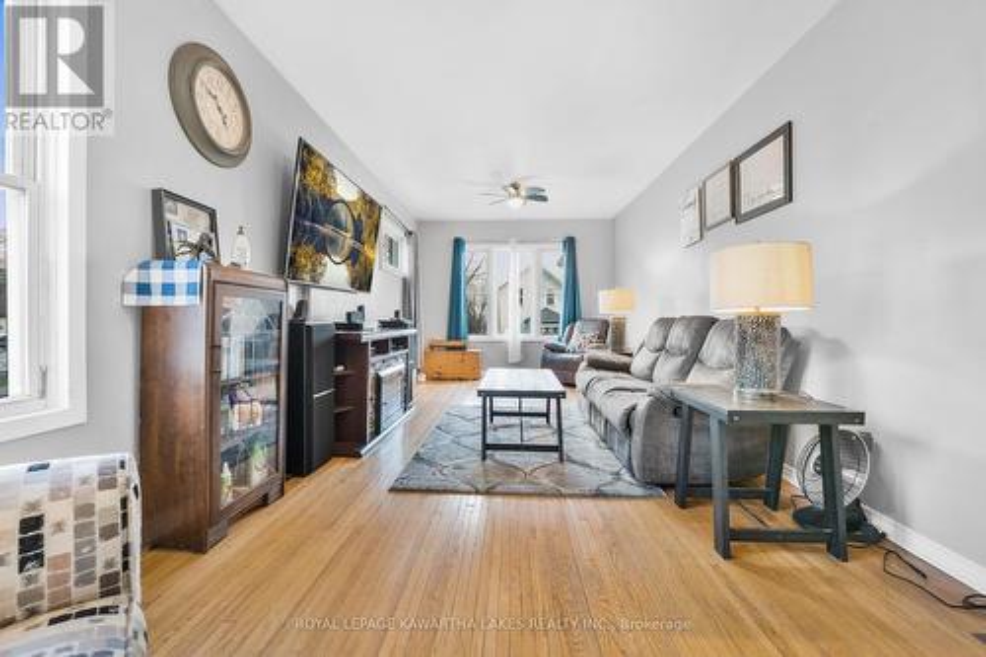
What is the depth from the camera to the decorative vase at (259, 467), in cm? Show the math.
Opposite edges: (259, 442), (259, 484)
Physical span parallel to the image plane: about 21.4 cm
Span in pixels = 484 - 442 = 42 px
Focal length: about 430 px
Depth = focal length * physical span / span in pixels = 430 * 21.4 / 42 = 219.1 cm
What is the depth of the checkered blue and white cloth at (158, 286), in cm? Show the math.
Opposite edges: (121, 283), (202, 283)
Physical span parallel to the image plane: about 33.1 cm
Span in pixels = 202 - 121 = 81 px
Depth = focal length * physical span / span in pixels = 430 * 33.1 / 81 = 175.7 cm
